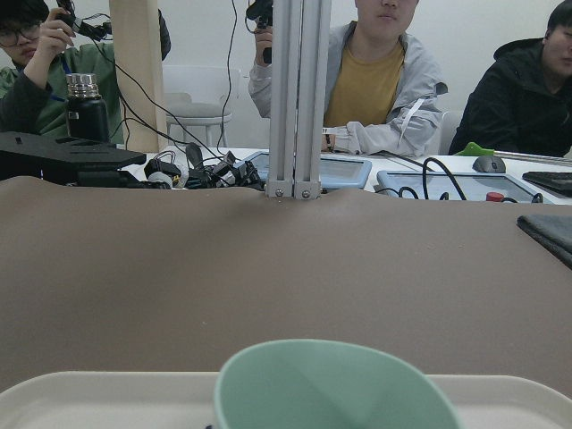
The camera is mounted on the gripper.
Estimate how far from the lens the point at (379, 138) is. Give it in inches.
That's 46.5 inches.

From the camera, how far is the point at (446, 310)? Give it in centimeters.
Roughly 31.7 centimeters from the viewpoint.

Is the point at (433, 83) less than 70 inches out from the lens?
yes

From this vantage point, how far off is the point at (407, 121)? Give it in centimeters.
About 117.0 centimeters from the camera.

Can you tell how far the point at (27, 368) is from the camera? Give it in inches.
I'd estimate 9.7 inches.

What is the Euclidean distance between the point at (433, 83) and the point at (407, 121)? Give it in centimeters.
Looks like 17.6 centimeters.

